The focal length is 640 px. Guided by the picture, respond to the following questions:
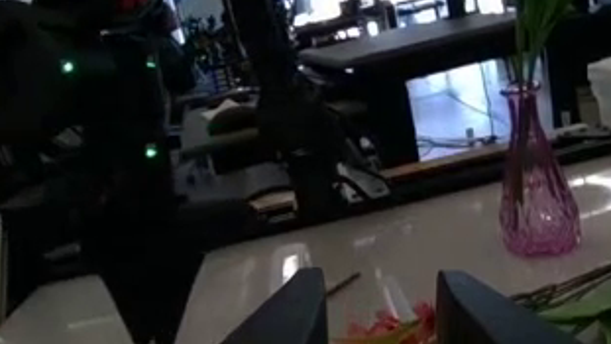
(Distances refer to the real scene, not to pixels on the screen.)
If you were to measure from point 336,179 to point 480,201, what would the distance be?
16.5cm

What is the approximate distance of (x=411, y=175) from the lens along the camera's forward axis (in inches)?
31.90

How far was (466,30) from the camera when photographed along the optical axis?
3.892 feet

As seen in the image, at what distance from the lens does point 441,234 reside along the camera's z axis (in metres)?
0.64

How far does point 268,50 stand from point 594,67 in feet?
7.53

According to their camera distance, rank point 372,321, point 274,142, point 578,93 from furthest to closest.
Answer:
point 578,93 → point 274,142 → point 372,321

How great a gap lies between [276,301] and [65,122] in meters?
0.30

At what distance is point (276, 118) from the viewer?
720mm

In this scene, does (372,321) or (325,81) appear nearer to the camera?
(372,321)

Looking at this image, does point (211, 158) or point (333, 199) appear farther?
point (211, 158)

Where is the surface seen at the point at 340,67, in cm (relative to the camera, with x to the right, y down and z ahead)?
(6.4, -18.4, 114.2)

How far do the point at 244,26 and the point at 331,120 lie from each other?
14.2 centimetres

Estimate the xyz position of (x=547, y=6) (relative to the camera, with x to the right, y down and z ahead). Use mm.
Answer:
(182, -124, 480)

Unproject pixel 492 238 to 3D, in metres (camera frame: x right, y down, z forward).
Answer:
(0.177, 0.063, 0.602)

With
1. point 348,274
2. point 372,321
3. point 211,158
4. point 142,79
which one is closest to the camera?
point 142,79

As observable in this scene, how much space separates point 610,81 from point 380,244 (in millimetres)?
2263

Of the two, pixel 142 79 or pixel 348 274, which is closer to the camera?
pixel 142 79

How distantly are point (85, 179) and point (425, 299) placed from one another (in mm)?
282

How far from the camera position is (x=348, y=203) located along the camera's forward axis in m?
0.75

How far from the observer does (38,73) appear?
0.34 m

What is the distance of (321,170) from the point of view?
74.7cm

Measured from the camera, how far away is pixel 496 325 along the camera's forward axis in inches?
3.23

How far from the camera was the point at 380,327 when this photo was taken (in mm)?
448
